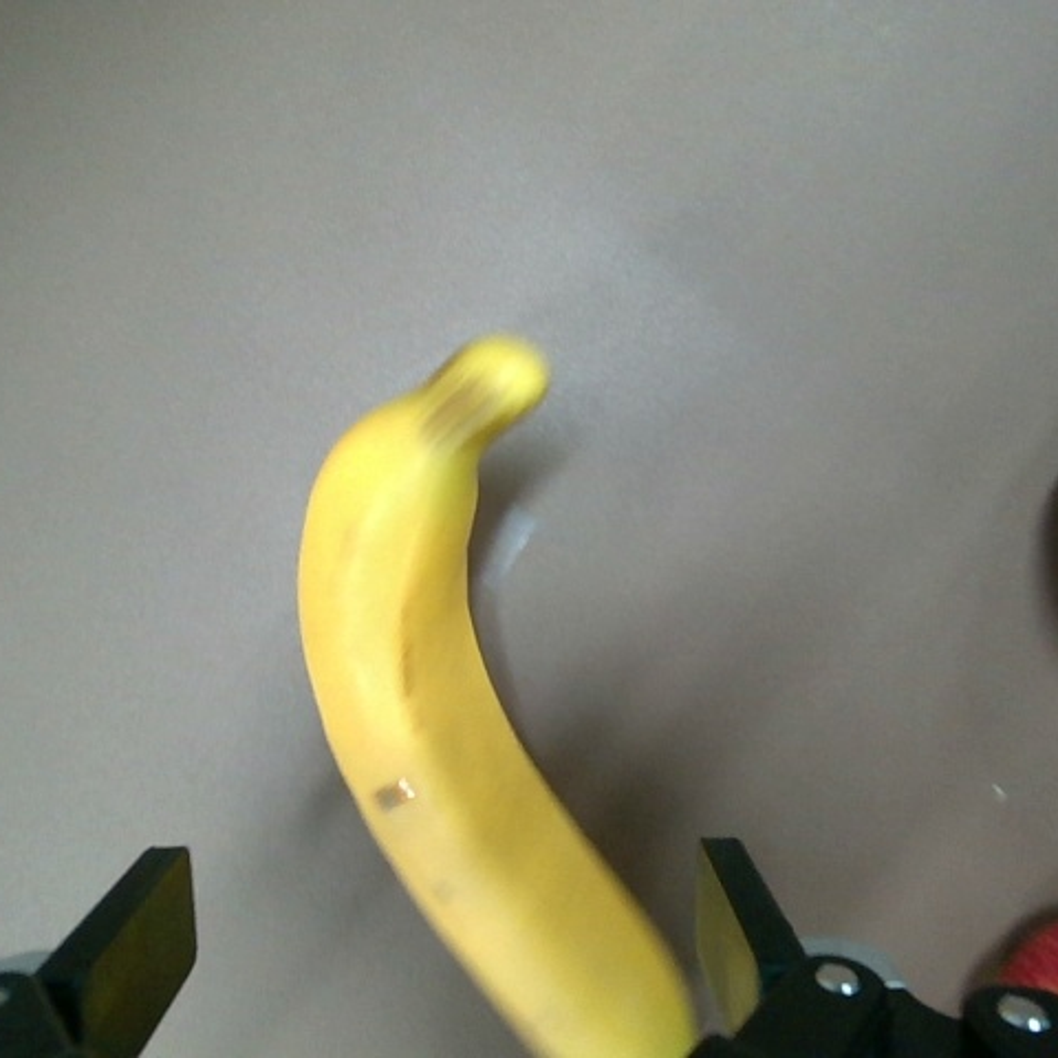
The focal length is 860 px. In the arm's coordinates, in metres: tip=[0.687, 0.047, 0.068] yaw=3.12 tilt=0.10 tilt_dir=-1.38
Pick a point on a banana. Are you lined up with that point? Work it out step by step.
Banana: pixel (514, 891)
Spot straight below the gripper: (460, 821)
Offset right in the image ~ 0.012 m
Offset up in the image ~ -0.016 m
Image right, in the arm's axes = (cos(yaw), sin(yaw)) = (cos(3.12), sin(3.12)) = (-1.000, 0.022)
Image up, in the arm's axes = (-sin(yaw), cos(yaw)) = (-0.022, -1.000)
Move = offset right * image right + offset up * image up = 0.012 * (-1.000, 0.022) + (-0.016) * (-0.022, -1.000) = (-0.012, 0.016) m
Target = tip + move = (0.687, 0.047) + (-0.012, 0.016) = (0.675, 0.063) m
Distance to move = sqrt((-0.012)**2 + 0.016**2) = 0.02000 m
Lined up (within 0.02 m)? 0.02000 >= 0.02, so no
